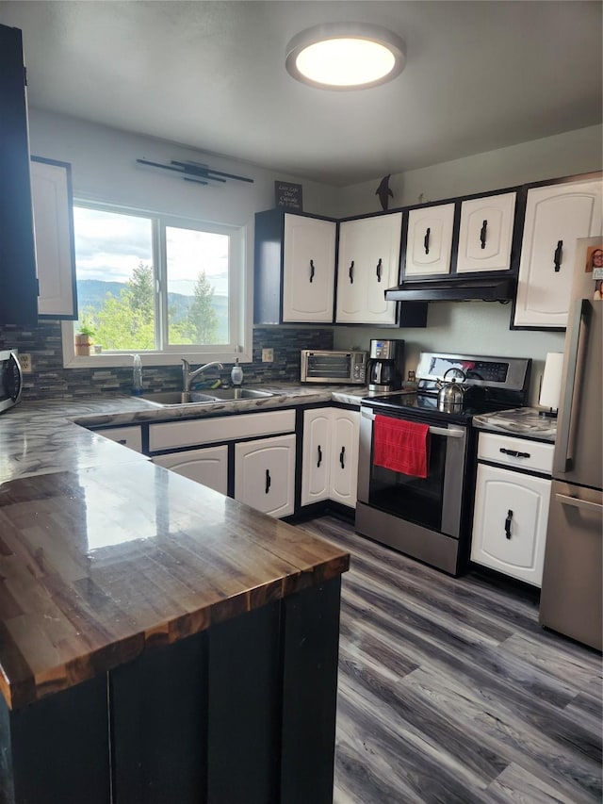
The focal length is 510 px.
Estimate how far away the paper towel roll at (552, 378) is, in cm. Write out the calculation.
Endpoints: (555, 352), (547, 409)
True span ≈ 29.4 cm
Apparent span = √((555 - 547)² + (409 - 352)²) = 58 px
Depth = focal length × true span / apparent span = 510 × 29.4 / 58 = 258.5 cm
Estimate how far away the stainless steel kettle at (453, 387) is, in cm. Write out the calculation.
Endpoints: (453, 366), (449, 413)
True span ≈ 26.9 cm
Apparent span = √((453 - 449)² + (413 - 366)²) = 47 px
Depth = focal length × true span / apparent span = 510 × 26.9 / 47 = 291.9 cm
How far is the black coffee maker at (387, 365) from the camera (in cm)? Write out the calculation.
Endpoints: (386, 339), (386, 391)
True span ≈ 35.2 cm
Apparent span = 391 - 339 = 52 px
Depth = focal length × true span / apparent span = 510 × 35.2 / 52 = 345.2 cm
